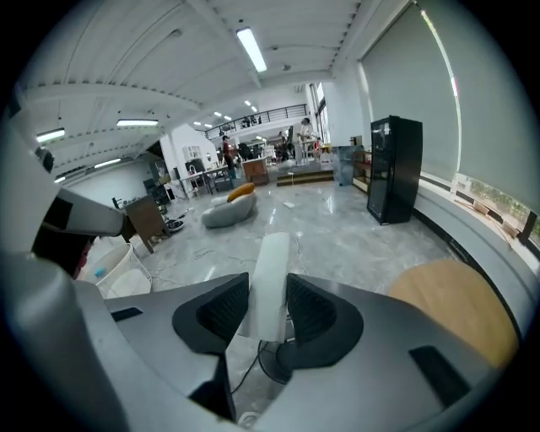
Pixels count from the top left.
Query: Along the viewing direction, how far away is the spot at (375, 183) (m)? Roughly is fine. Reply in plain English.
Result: The spot at (375, 183) has a depth from the camera of 1.16 m.
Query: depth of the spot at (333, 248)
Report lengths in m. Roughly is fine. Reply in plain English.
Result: Measured from the camera, the spot at (333, 248) is 1.01 m away.
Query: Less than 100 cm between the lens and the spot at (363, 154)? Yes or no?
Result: No.
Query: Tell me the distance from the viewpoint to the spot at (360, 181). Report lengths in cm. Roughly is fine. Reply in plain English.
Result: From where the picture was taken, the spot at (360, 181) is about 198 cm away.
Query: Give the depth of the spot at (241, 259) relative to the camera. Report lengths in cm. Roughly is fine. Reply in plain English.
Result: The spot at (241, 259) is at a depth of 110 cm.
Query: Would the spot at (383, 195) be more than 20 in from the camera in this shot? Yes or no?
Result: Yes.
